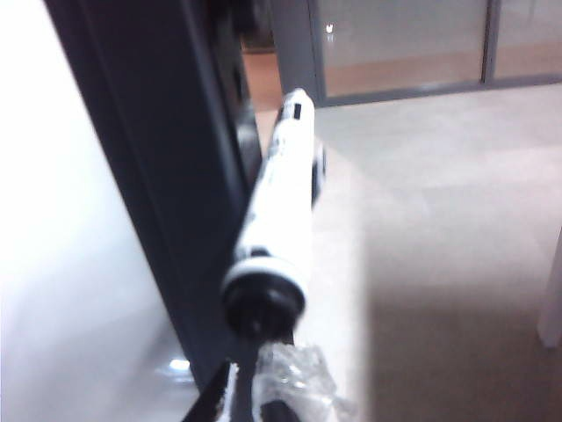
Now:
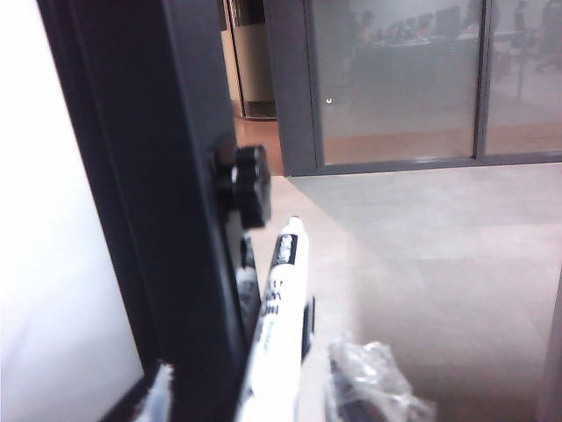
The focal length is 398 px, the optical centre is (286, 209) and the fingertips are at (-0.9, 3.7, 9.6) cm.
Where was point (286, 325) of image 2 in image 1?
[294, 164]
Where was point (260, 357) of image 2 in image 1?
[264, 188]
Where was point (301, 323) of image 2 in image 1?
[310, 175]
